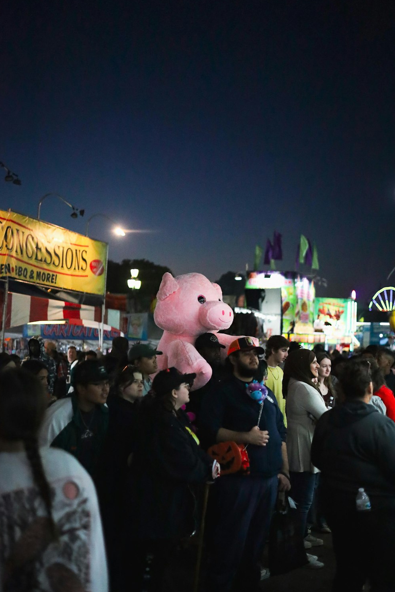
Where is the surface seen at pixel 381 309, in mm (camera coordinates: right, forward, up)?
(19076, 56298, -1385)

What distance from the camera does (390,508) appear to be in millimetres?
3249

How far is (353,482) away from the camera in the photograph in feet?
10.8

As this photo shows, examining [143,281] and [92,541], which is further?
[143,281]

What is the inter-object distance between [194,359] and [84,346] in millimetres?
12007

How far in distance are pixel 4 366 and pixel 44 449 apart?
385cm

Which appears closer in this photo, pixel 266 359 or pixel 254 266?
pixel 266 359

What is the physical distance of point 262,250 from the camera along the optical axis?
47499 millimetres

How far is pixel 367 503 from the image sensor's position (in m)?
3.22

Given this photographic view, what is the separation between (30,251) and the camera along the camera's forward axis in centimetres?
992

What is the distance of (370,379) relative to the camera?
350cm

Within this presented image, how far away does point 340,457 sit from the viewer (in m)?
3.35

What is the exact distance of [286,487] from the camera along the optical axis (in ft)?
14.6

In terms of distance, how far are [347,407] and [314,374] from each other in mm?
1958

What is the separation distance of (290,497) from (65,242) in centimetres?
738

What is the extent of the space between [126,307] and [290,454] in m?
34.4

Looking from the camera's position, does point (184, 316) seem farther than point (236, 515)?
Yes

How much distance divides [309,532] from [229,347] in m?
2.70

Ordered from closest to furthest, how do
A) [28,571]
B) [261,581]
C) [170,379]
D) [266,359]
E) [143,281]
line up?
[28,571] → [170,379] → [261,581] → [266,359] → [143,281]

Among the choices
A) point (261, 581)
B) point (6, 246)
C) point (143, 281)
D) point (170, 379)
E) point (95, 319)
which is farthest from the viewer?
point (143, 281)

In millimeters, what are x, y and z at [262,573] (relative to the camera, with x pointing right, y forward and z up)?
(578, 4828, -2466)

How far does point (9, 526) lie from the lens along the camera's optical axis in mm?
1725

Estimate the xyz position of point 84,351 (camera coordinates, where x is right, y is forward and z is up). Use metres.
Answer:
(-2.18, 10.45, -1.08)
